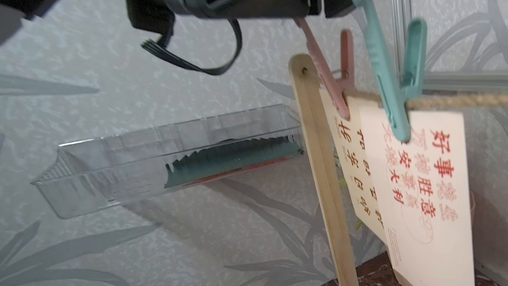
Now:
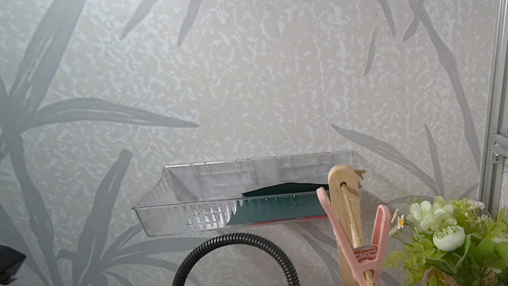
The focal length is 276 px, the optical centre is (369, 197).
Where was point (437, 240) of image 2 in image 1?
hidden
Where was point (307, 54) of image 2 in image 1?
hidden
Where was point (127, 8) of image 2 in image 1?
out of view
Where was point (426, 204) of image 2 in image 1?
hidden
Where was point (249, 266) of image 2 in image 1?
[190, 251]
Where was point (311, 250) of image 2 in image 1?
[257, 218]
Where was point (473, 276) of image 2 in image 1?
hidden
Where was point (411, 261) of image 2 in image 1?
hidden
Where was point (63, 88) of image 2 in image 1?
out of view
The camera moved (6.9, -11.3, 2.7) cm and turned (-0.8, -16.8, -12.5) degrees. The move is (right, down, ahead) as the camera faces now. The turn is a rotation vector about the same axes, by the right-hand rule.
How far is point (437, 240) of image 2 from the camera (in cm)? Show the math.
Same point in image 1: hidden, so can't triangulate
Depth ≈ 42.8 cm
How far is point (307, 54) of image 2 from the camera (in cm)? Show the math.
Same point in image 1: hidden, so can't triangulate
Depth ≈ 47.6 cm
